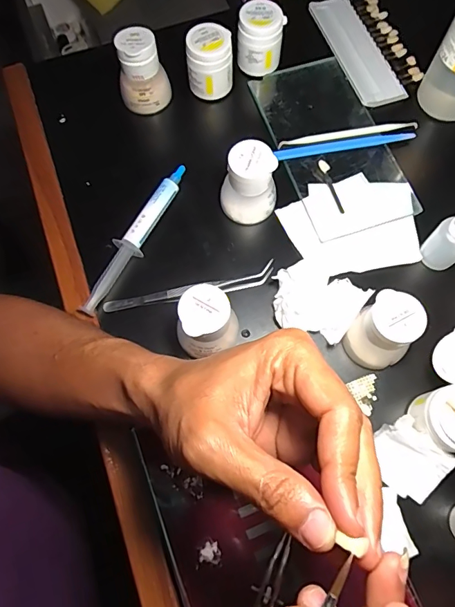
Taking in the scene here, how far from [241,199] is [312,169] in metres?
0.080

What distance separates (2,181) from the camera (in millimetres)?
1731

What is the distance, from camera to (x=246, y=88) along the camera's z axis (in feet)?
1.456

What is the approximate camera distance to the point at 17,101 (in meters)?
0.425

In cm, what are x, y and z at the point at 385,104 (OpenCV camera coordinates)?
(16.0, -20.2, 43.1)

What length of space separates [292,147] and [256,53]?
0.103m

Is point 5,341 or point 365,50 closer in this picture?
point 5,341

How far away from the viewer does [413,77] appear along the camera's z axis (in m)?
0.439

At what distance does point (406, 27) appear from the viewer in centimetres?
45.6

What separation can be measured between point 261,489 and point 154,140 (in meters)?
0.397

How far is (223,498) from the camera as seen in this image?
0.308 meters

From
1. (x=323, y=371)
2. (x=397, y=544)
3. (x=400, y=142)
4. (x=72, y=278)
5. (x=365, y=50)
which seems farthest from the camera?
(x=365, y=50)

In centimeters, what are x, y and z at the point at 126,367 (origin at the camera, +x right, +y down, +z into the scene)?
(-5.8, 3.7, 24.5)

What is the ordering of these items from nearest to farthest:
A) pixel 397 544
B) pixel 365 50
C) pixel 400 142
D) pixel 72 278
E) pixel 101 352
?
pixel 101 352, pixel 397 544, pixel 72 278, pixel 400 142, pixel 365 50

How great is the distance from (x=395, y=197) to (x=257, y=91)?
0.602ft

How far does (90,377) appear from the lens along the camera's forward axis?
0.858 ft

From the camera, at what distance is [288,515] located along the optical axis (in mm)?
168

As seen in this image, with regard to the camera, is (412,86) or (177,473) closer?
(177,473)

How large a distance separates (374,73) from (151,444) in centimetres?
42.0

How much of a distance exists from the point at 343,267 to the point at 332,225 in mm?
44

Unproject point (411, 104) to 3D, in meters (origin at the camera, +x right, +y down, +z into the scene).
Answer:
(0.190, -0.206, 0.442)

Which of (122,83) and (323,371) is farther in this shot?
(122,83)

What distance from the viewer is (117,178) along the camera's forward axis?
0.480m
